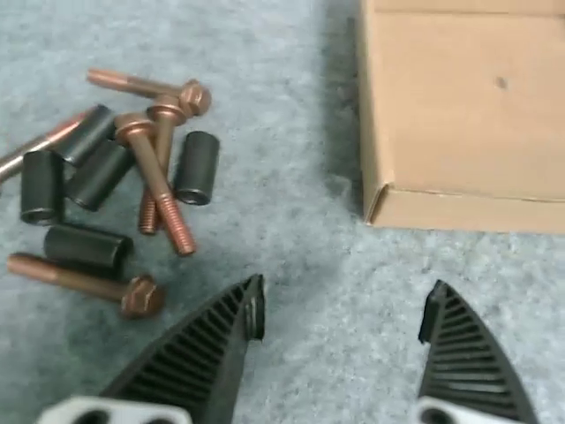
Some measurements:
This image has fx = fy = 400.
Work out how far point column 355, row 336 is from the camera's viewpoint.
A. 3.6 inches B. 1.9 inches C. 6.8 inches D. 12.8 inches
C. 6.8 inches
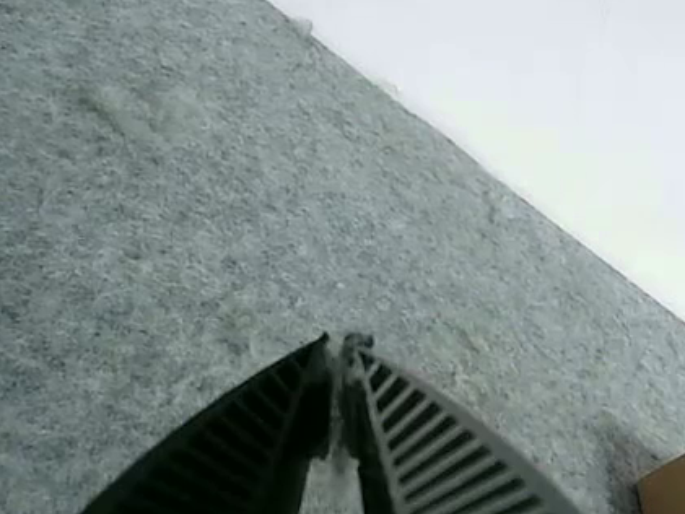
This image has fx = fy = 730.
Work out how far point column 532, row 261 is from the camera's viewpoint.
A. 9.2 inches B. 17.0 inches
B. 17.0 inches
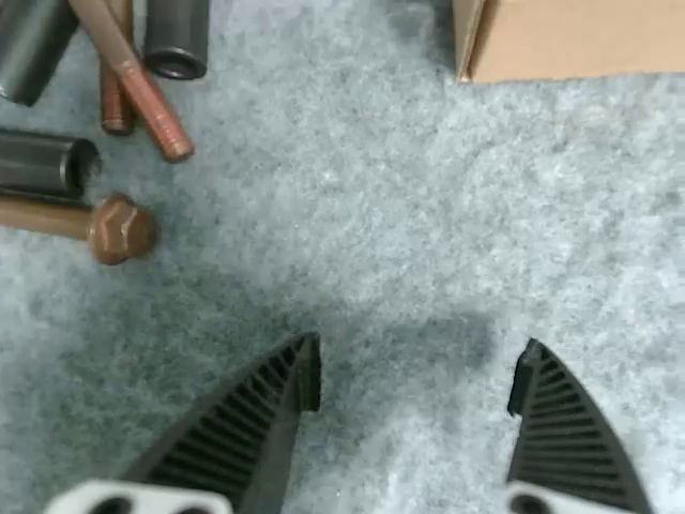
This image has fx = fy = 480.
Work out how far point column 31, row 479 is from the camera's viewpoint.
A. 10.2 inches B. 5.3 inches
B. 5.3 inches
